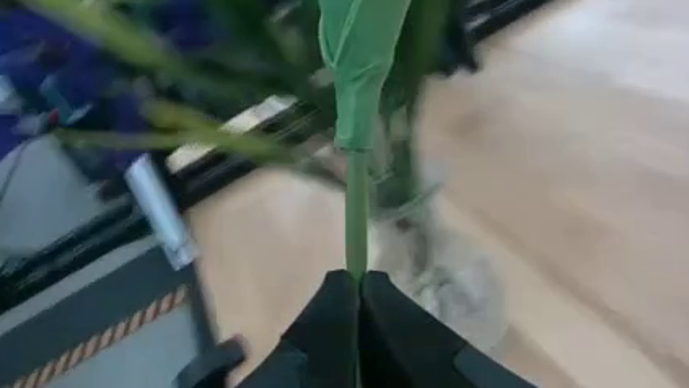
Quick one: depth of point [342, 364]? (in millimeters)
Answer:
roughly 66 mm
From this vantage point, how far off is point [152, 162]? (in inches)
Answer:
roughly 22.7 in
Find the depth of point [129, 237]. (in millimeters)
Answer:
roughly 604 mm
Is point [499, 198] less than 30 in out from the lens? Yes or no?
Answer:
yes
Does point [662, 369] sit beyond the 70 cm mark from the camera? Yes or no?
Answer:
no
